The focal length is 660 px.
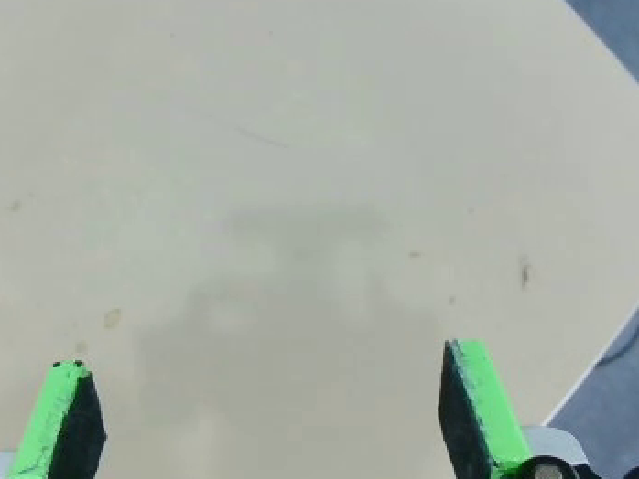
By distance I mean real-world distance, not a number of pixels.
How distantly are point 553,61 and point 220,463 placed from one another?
29.5cm

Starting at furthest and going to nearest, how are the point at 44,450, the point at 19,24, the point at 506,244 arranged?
the point at 506,244 → the point at 19,24 → the point at 44,450

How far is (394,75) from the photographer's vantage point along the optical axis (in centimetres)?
35.1

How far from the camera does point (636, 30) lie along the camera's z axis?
1346 millimetres

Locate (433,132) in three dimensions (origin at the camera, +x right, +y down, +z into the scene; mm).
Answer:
(62, -58, 355)

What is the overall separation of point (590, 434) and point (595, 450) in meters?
0.049

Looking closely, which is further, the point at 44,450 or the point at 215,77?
the point at 215,77

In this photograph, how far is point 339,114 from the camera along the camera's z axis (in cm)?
34.7

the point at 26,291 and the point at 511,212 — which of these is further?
the point at 511,212

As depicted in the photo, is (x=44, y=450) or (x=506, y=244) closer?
(x=44, y=450)

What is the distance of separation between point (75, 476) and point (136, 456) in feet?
0.776

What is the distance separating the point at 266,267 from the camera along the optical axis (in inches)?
13.44

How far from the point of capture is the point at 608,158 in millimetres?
373

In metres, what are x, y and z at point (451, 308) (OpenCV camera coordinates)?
(0.072, 0.037, 0.358)

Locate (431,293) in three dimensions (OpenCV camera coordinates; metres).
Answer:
(0.061, 0.029, 0.356)

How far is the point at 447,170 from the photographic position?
0.357 m

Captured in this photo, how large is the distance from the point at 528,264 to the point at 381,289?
8.7 cm

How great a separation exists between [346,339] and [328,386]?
27mm

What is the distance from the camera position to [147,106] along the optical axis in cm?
33.1

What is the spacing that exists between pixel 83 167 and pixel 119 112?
0.034 m

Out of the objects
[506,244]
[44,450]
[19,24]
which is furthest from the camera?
[506,244]

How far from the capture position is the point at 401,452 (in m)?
0.355

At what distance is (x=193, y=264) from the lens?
1.100 feet
